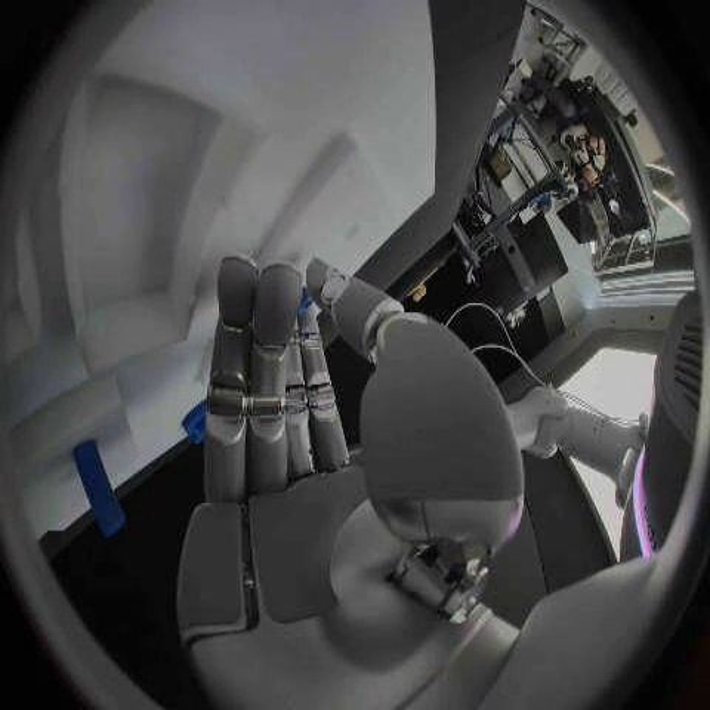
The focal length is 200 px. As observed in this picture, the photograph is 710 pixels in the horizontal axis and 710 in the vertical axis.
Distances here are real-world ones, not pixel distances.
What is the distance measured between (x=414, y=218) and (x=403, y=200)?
0.088 metres

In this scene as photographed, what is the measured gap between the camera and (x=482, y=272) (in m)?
1.009

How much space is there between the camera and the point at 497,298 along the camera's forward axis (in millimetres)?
979

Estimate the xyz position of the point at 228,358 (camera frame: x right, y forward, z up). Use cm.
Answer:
(-5.1, 7.4, -0.2)

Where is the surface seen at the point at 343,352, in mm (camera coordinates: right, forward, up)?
(-43, 1460, 7)

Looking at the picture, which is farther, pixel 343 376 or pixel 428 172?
pixel 343 376

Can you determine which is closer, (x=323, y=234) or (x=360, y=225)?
(x=323, y=234)

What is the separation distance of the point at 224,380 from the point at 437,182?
0.788 ft

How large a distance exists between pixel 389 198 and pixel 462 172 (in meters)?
0.145

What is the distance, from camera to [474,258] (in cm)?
93.0

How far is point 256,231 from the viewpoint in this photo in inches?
3.02

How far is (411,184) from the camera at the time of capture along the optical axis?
0.138m

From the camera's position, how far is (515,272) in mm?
823

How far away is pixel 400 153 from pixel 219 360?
13.3 cm

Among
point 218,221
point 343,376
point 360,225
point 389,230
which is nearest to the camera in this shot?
point 218,221

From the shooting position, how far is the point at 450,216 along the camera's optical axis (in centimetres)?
35.5

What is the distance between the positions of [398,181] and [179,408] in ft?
0.820

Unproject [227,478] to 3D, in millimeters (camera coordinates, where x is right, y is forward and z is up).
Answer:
(-50, 66, -41)

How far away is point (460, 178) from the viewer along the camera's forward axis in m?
0.198

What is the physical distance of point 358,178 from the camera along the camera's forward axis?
0.304 ft

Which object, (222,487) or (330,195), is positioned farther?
(330,195)

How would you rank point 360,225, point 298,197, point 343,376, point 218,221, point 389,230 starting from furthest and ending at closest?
point 343,376 > point 389,230 > point 360,225 > point 298,197 > point 218,221
